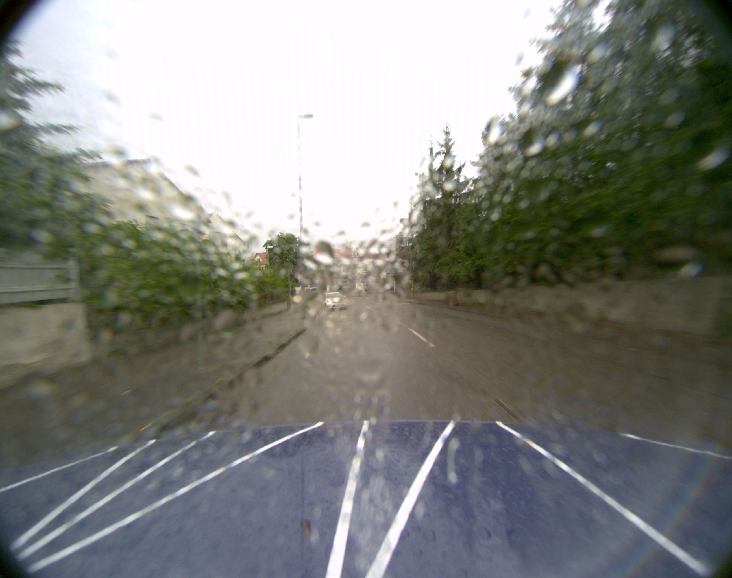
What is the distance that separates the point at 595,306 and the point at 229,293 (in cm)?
1308

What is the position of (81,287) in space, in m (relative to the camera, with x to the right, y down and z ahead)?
(-6.21, -0.09, 5.58)

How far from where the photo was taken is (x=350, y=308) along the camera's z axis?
21963 millimetres

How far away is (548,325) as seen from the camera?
28.8 feet

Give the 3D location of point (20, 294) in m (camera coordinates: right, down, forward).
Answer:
(-5.65, 0.05, 4.19)

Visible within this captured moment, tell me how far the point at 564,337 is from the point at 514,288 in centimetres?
651

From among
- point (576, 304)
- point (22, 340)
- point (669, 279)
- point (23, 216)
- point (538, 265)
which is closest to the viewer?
point (22, 340)

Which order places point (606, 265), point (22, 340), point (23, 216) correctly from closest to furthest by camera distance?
point (22, 340) → point (23, 216) → point (606, 265)

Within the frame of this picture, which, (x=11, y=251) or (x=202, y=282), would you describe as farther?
(x=202, y=282)

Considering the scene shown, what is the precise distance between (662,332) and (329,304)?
57.4ft

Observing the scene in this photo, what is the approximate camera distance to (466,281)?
18309 mm

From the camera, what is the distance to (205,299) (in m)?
8.53

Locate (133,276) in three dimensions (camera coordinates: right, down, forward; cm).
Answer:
(-659, -44, 725)

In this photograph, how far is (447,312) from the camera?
48.1 feet

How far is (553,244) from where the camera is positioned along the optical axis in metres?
8.32

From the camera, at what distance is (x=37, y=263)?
438 centimetres

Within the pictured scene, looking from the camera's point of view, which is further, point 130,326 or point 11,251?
point 130,326

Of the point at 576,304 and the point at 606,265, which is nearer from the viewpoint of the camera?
the point at 606,265

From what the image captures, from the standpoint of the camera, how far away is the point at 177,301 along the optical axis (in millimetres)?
7658

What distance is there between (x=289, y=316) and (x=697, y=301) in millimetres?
16352

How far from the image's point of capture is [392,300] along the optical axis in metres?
27.0

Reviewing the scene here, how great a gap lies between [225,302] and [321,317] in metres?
6.88

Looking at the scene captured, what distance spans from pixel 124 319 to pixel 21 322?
1.79m
